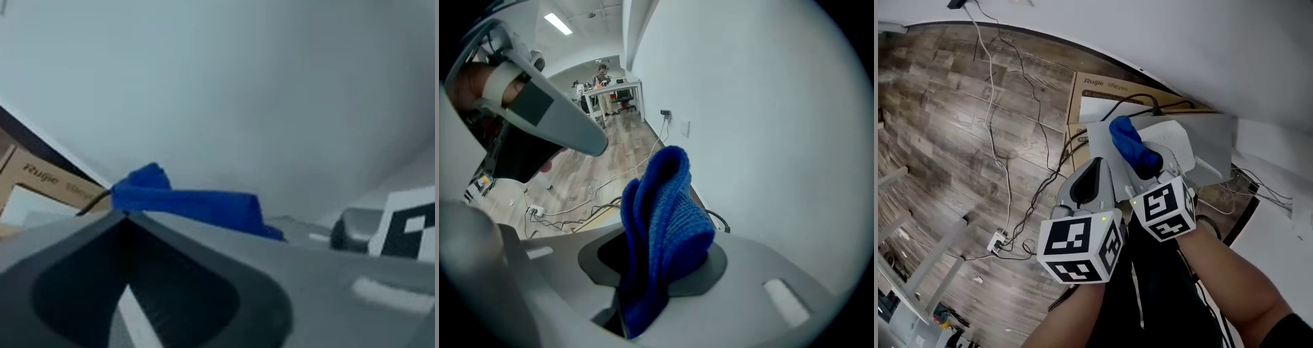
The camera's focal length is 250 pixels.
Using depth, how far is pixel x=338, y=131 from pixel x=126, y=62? around 14.2 in
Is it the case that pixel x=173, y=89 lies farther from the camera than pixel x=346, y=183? no
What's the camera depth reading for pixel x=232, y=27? around 12.5 in
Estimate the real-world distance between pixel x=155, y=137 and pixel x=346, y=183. around 14.4 in
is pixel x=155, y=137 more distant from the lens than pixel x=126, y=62 yes
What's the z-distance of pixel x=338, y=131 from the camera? around 16.8 in
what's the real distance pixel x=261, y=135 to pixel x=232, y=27 around 7.2 in
